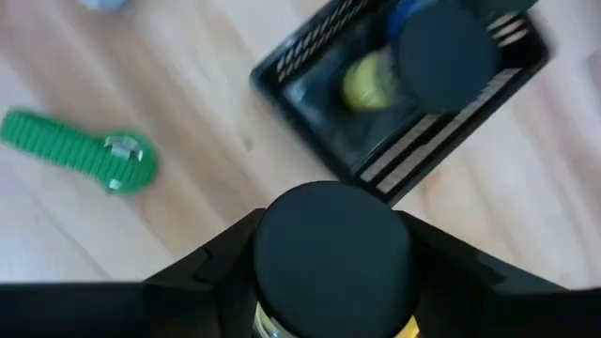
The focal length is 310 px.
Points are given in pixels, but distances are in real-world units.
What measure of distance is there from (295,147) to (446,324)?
167 millimetres

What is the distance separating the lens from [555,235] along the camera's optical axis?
0.887ft

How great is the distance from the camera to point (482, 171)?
25.1 cm

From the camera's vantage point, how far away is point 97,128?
20.4 cm

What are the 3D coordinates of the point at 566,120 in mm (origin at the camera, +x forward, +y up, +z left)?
(256, 42, -225)

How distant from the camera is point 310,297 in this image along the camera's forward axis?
0.075m

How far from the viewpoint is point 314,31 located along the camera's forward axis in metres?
0.169

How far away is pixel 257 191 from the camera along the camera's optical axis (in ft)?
0.741

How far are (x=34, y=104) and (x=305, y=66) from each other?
0.180 m

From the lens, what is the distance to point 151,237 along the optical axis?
219 millimetres

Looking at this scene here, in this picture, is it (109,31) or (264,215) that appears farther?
(109,31)

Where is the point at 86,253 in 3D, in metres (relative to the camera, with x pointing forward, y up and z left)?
(0.214, -0.059, 0.151)

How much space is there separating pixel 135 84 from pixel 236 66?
68 millimetres

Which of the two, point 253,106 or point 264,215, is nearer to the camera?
point 264,215

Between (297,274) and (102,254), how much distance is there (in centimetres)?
20.1

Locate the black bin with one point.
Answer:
(404, 103)

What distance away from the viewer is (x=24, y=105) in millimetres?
196

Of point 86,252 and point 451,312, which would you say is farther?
point 86,252

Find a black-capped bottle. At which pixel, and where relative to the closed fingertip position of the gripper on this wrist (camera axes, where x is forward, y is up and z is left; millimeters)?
(331, 258), offset (-30, -4, 3)
